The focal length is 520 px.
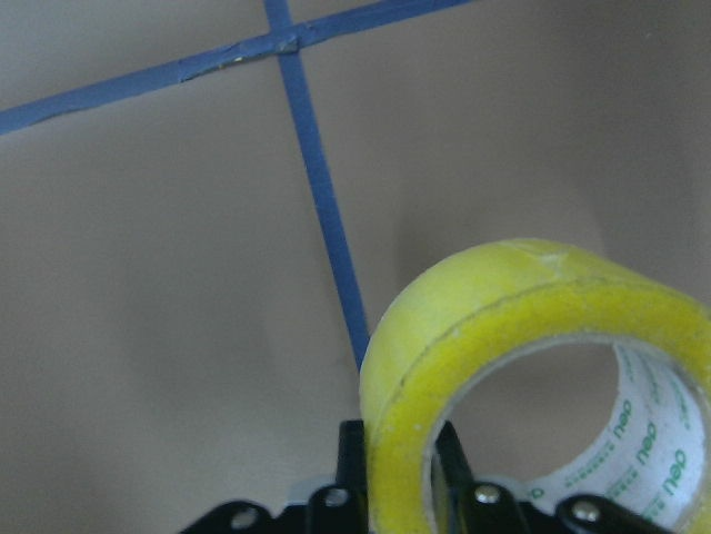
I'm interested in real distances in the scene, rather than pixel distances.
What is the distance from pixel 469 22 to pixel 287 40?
0.255ft

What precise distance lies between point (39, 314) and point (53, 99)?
9.9cm

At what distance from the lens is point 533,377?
0.784 ft

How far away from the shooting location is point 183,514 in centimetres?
25.5

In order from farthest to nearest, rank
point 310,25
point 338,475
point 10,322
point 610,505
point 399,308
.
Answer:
point 10,322, point 310,25, point 399,308, point 338,475, point 610,505

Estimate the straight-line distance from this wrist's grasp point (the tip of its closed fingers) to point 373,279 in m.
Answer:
0.091

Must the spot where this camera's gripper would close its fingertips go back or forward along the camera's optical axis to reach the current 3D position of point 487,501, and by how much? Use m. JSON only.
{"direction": "back", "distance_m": 0.050}

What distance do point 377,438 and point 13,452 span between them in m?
0.217

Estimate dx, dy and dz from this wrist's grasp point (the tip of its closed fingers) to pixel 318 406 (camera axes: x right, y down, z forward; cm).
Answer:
(-3.0, 0.8, 8.4)

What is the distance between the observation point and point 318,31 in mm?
220

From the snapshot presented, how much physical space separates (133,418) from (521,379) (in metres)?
0.185

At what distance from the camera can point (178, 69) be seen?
22.5cm

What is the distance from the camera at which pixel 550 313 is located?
12.5 centimetres

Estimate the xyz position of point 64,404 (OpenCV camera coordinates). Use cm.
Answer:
(-14.2, 6.6, 24.9)

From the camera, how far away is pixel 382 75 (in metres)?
0.223

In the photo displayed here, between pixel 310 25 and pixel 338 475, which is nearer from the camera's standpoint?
pixel 338 475

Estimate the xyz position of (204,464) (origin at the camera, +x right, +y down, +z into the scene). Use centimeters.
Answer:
(-7.4, 9.6, 25.1)

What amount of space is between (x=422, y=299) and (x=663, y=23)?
0.170 meters

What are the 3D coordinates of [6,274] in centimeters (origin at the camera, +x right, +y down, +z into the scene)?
(-16.5, 0.3, 24.1)

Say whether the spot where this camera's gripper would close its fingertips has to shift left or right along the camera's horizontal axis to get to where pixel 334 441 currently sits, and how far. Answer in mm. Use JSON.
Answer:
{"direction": "left", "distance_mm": 23}

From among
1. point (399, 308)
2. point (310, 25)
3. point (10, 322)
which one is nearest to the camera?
point (399, 308)

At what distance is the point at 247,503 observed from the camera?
0.354 ft

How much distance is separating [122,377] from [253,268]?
8.3 cm

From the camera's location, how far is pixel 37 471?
10.03 inches

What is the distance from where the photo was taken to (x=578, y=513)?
10.4 centimetres

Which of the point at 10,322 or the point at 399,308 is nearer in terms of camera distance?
the point at 399,308

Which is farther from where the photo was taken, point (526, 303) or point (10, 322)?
point (10, 322)
